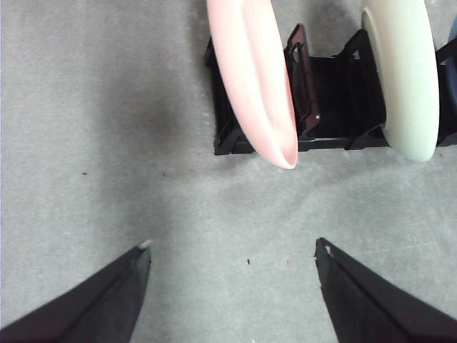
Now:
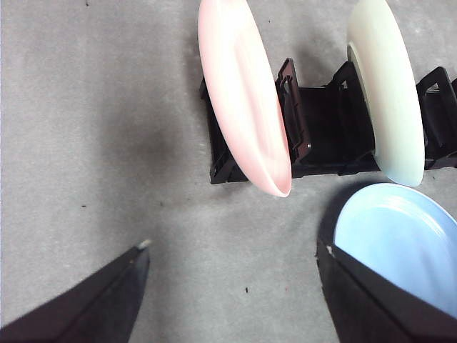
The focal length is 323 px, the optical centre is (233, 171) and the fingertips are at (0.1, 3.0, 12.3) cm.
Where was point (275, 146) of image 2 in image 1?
[281, 117]
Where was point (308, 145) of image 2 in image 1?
[317, 116]
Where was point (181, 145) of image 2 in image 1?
[184, 114]
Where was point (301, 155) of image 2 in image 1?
[309, 126]
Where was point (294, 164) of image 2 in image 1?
[301, 137]
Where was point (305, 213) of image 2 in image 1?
[309, 187]
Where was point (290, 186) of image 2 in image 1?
[296, 158]
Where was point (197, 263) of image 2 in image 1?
[199, 234]
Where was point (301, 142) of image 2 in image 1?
[309, 113]
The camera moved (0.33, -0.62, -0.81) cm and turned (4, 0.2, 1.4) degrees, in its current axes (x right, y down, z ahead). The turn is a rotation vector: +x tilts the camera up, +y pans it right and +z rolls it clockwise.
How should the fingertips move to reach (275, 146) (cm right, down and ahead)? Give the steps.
Match in image 1: (281, 117)
Lens distortion: small
Without the rotation = (281, 117) rotated by (-4, -0.2, -1.4) degrees = (278, 139)
Parallax in y = 139 - 146 = -7 px, too small to triangulate
Depth ≈ 31.7 cm
Right of the camera = (x - centre x) · depth / focal length = (275 - 233) · 31.7 / 323 = 4.1 cm
Down from the camera = (y - centre y) · depth / focal length = (146 - 171) · 31.7 / 323 = -2.5 cm
From the fingertips = (right, down, depth) - fingertips = (4.1, -2.5, 31.7) - (0.1, 3.0, 12.3) = (4.0, -5.5, 19.4) cm
If I closed now, would that point be between the fingertips? no
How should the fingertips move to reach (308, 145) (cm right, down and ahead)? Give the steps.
Match in image 1: (317, 116)
Lens distortion: small
Without the rotation = (317, 116) rotated by (-4, -0.2, -1.4) degrees = (314, 137)
Parallax in y = 137 - 145 = -8 px, too small to triangulate
Depth ≈ 31.4 cm
Right of the camera = (x - centre x) · depth / focal length = (308 - 233) · 31.4 / 323 = 7.3 cm
Down from the camera = (y - centre y) · depth / focal length = (145 - 171) · 31.4 / 323 = -2.5 cm
From the fingertips = (right, down, depth) - fingertips = (7.3, -2.5, 31.4) - (0.1, 3.0, 12.3) = (7.2, -5.5, 19.1) cm
If I closed now, would that point be between the fingertips? no
